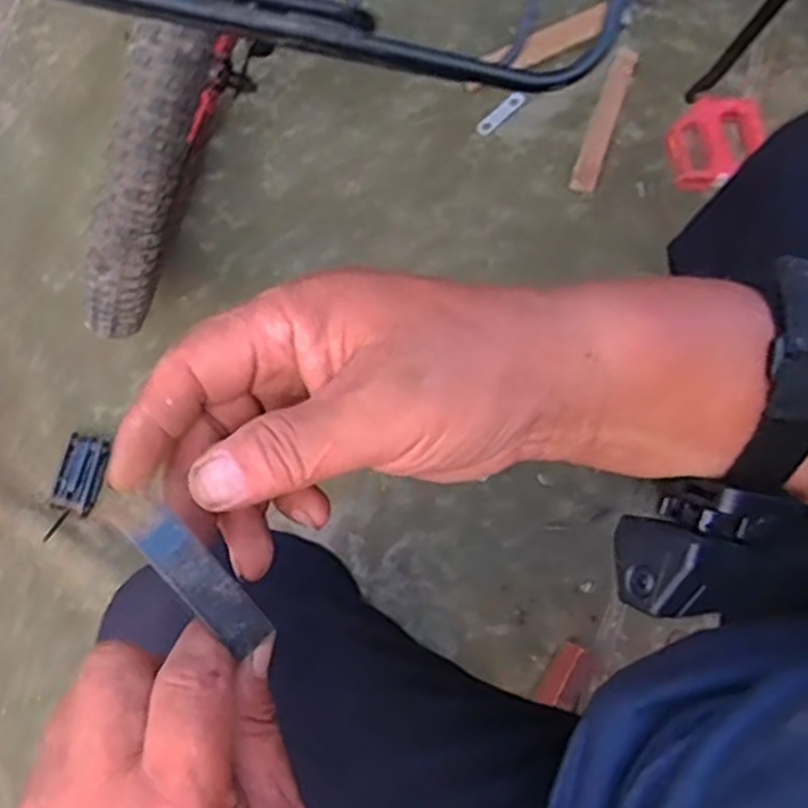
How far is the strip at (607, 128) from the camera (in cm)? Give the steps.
Edge pixels: (628, 47), (579, 194)
Physical span ~ 17.7 cm
Span in pixels = sqrt((628 - 579)**2 + (194 - 47)**2) = 155 px
Focal length ~ 820 px
Depth = focal length * physical span / span in pixels = 820 * 17.7 / 155 = 93.6 cm
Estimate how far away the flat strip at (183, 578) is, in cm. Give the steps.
Edge pixels: (109, 488), (259, 648)
Physical span ~ 6.6 cm
Span in pixels = sqrt((259 - 109)**2 + (648 - 488)**2) = 219 px
Depth = focal length * physical span / span in pixels = 820 * 6.6 / 219 = 24.7 cm
